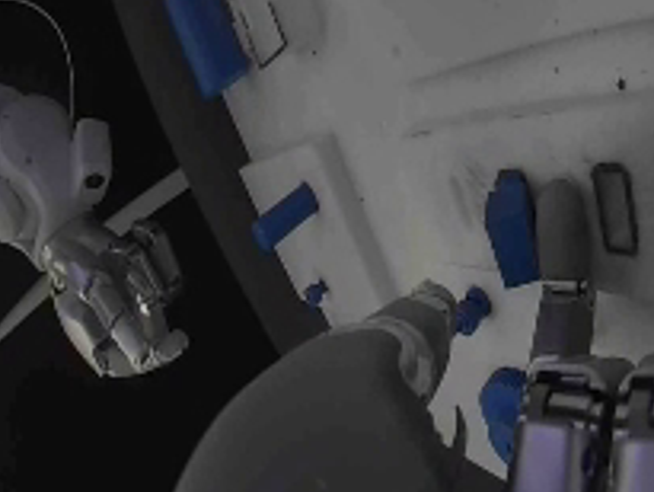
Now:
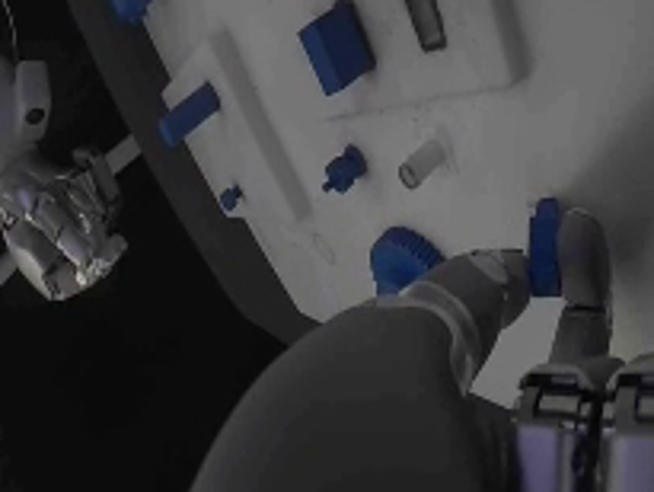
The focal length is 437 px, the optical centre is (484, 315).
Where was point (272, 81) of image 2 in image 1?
[385, 200]
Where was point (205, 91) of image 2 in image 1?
[302, 192]
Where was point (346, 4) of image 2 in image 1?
[516, 179]
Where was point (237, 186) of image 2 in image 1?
[323, 282]
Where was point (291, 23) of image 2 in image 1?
[434, 168]
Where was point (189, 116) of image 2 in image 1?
[284, 220]
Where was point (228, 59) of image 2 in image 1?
[332, 164]
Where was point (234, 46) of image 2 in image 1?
[340, 153]
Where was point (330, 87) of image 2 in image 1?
[495, 266]
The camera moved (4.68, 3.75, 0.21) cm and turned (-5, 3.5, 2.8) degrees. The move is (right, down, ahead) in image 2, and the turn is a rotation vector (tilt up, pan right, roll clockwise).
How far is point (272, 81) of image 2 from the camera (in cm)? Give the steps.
In image 1: (385, 200)
Lens distortion: too large to triangulate
Estimated depth ~ 20.2 cm
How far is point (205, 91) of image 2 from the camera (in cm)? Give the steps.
In image 1: (302, 192)
Lens distortion: too large to triangulate
Estimated depth ~ 21.4 cm
